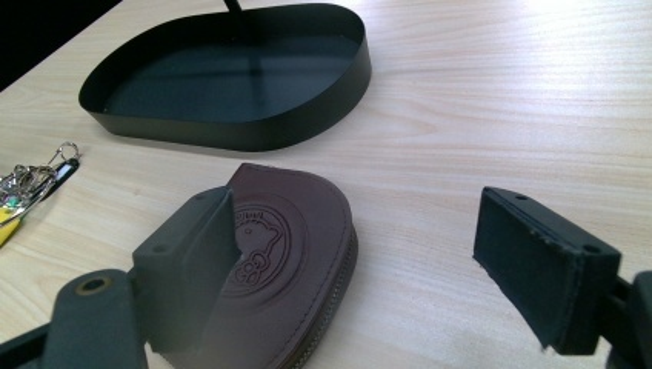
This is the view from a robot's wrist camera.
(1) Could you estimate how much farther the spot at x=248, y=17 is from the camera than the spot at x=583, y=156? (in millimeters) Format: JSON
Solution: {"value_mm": 155}
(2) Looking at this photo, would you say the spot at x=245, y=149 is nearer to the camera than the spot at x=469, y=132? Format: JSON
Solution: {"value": false}
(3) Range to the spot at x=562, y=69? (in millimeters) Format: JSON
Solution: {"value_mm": 215}
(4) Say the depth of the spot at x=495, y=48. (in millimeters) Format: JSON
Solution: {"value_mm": 245}
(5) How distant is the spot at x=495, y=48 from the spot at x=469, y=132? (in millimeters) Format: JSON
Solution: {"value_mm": 88}
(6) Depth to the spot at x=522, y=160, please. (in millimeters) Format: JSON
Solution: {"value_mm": 184}
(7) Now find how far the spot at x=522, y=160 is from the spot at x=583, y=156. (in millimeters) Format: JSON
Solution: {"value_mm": 29}
